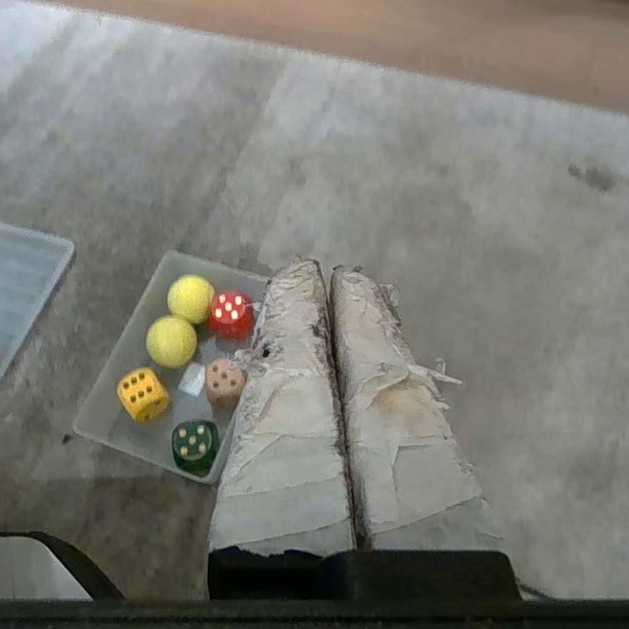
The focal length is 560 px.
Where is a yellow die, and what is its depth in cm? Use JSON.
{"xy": [145, 398], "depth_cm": 69.7}
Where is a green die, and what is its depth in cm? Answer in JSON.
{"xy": [195, 439], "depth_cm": 66.6}
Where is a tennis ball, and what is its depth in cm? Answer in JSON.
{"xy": [191, 289], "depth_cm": 75.7}
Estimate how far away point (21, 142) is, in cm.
100.3
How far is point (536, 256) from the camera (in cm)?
81.2
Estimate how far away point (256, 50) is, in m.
1.075
